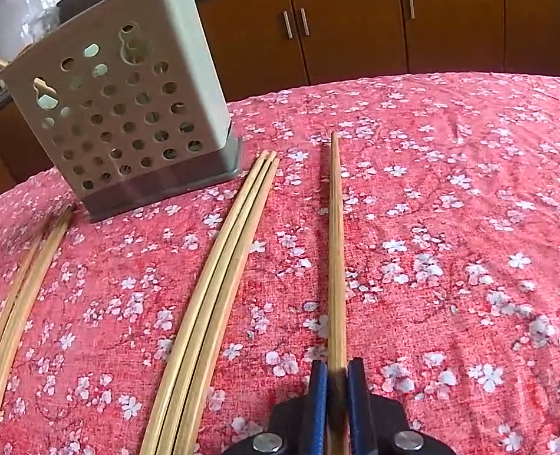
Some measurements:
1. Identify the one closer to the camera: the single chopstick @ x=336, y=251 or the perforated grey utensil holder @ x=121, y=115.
The single chopstick
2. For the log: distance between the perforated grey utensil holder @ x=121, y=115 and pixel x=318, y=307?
Approx. 17.0cm
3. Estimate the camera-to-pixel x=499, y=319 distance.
Approx. 12.1cm
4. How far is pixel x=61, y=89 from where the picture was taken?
Approx. 18.9cm
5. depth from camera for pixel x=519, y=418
Approx. 9.0cm
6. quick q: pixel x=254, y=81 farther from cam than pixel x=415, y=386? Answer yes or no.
Yes
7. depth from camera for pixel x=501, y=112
Approx. 24.0cm
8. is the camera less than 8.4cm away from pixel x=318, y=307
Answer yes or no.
No
